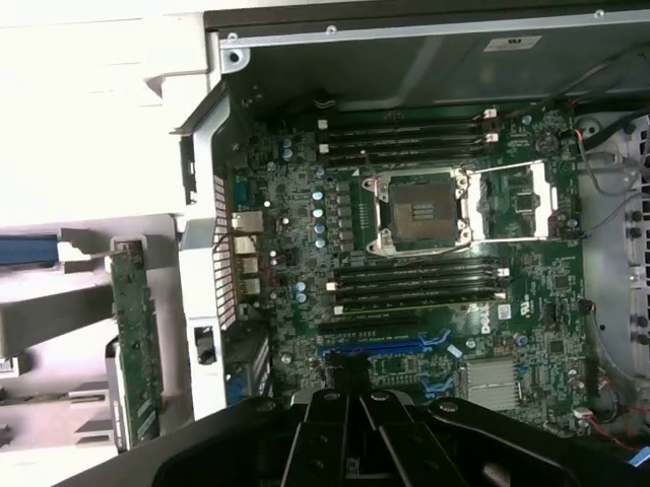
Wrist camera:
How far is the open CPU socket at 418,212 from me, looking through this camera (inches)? 13.8 inches
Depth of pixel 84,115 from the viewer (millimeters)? 367 millimeters
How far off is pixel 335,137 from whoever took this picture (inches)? 13.6 inches
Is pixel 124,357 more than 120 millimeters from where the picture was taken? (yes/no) Yes
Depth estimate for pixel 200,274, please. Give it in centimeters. 20.2 centimeters
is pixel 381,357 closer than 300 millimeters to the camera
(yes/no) No
